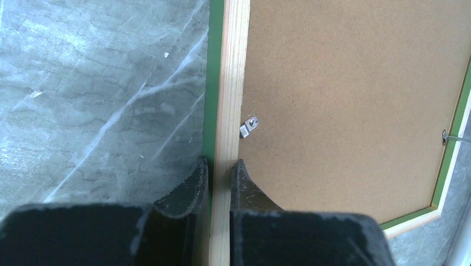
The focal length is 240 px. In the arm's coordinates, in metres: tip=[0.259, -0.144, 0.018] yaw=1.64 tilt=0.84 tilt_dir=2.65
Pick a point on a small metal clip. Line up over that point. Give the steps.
Small metal clip: at (250, 124)
Where the gripper would land: (219, 159)
Gap right in the image ≈ 0.018 m
Gap up in the image ≈ 0.023 m
Image right, in the arm's axes = (cos(yaw), sin(yaw)) = (cos(1.64), sin(1.64)) = (-0.069, 0.998)
Image up, in the arm's axes = (-sin(yaw), cos(yaw)) = (-0.998, -0.069)
Move = gap right × image right + gap up × image up = 0.018 × (-0.069, 0.998) + 0.023 × (-0.998, -0.069) = (-0.024, 0.016) m
Goal = tip + move = (0.259, -0.144) + (-0.024, 0.016) = (0.235, -0.128) m
Length of the move = √((-0.024)² + 0.016²) = 0.029 m
Lined up to begin with (within 0.02 m)? 0.029 ≥ 0.02, so no
